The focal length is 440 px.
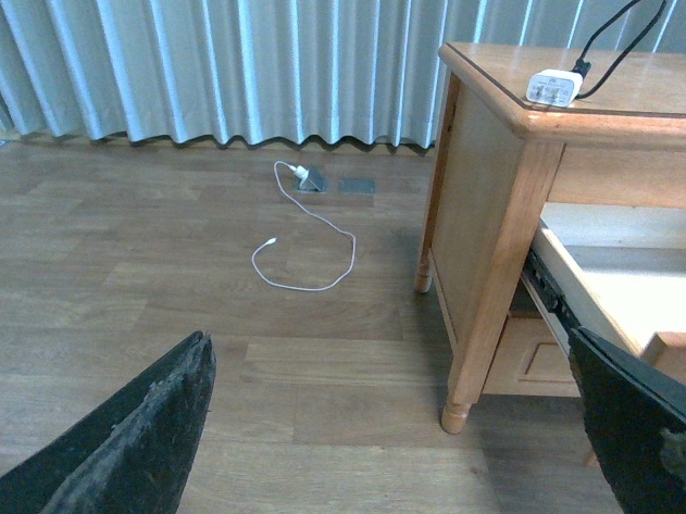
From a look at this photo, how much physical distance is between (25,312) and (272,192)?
29.54 inches

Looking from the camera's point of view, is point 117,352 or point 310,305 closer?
point 117,352

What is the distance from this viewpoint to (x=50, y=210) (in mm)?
1292

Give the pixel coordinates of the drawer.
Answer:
[605,295]

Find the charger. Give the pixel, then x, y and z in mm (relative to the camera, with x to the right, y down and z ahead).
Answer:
(556, 87), at (186, -148, 378)

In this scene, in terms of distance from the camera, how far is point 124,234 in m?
1.180

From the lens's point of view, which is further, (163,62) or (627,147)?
(163,62)

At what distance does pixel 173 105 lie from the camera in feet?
5.463

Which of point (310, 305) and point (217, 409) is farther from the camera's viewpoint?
point (310, 305)

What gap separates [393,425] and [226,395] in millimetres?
288

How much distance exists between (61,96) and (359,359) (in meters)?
1.628

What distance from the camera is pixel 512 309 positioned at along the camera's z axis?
0.520 meters

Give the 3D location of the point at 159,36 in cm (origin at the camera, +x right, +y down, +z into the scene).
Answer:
(-64.8, -77.9, 152.8)

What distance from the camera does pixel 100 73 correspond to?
161.9cm

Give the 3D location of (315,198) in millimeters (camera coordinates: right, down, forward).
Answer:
(-87, -189, 1402)

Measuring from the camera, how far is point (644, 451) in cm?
7.6

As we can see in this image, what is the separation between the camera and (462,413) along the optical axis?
647 millimetres

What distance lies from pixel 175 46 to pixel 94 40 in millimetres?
286

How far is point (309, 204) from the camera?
4.471 ft
